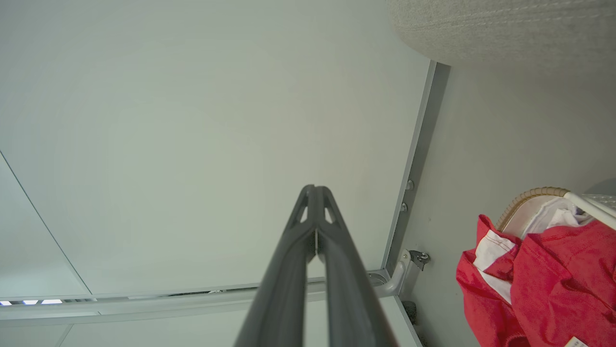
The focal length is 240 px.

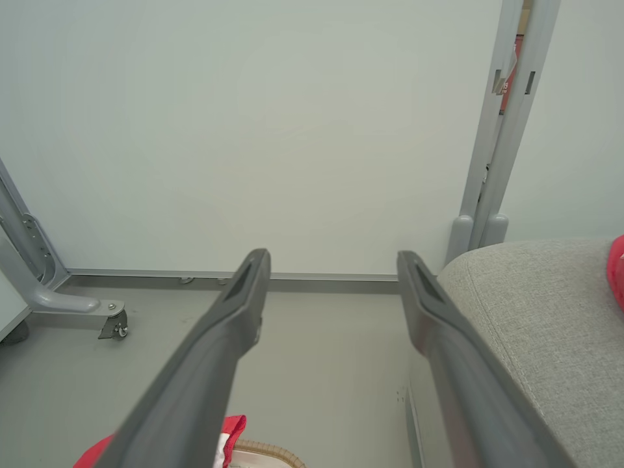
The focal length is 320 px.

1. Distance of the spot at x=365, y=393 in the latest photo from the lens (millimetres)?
561
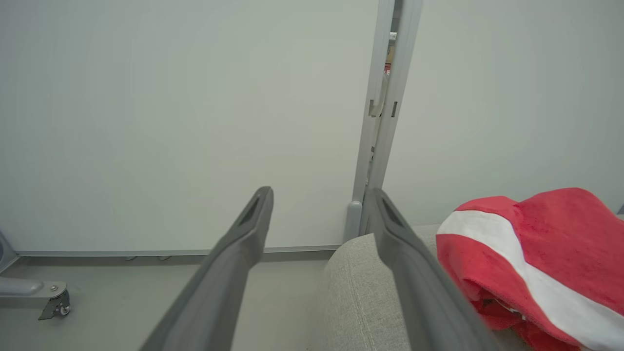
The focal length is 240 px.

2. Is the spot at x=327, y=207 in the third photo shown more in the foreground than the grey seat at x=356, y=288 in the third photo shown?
Nope
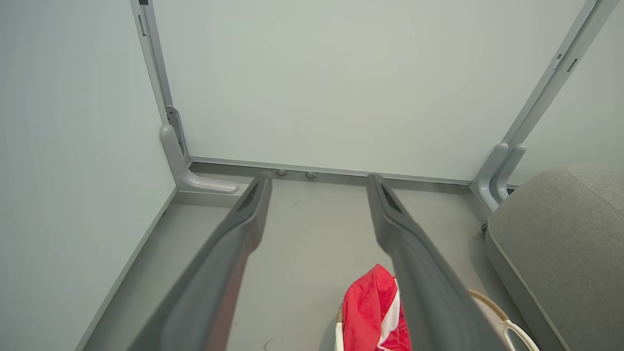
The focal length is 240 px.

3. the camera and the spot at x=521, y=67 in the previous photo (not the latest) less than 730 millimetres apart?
Yep
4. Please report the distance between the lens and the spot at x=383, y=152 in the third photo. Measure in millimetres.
560
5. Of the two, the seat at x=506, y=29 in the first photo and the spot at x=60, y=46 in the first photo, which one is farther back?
spot at x=60, y=46 in the first photo
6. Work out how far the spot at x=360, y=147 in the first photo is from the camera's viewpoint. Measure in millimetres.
718
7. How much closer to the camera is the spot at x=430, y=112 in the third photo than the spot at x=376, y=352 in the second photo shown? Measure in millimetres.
110
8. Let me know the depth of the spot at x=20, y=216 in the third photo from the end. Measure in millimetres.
699
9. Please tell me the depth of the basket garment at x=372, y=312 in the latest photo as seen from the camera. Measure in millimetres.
360
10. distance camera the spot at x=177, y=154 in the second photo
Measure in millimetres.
626
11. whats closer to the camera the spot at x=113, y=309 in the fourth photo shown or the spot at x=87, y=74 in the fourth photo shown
spot at x=87, y=74 in the fourth photo shown
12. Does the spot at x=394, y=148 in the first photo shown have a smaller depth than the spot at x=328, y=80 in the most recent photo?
Nope
